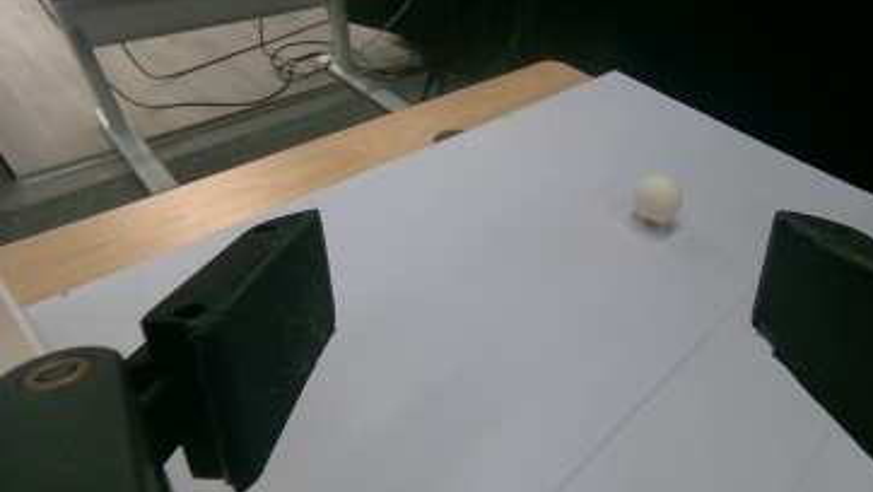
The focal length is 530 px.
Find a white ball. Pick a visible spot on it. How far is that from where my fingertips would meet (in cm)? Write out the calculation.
Where the fingertips would meet: at (533, 261), depth ≈ 10.8 cm
White ball: at (659, 194), depth ≈ 42.2 cm
Forward = object depth − fingertip depth = 42.2 − 10.8 = 31.4 cm
Right of the fingertips ≈ 11.6 cm
Down from the fingertips ≈ -6.9 cm
Straight-line distance = √(forward² + right² + down²) = √(31.4² + 11.6² + (-6.9)²) = 34.2 cm
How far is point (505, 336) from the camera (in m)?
0.341
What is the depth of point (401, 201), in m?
0.430
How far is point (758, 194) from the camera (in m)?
0.503
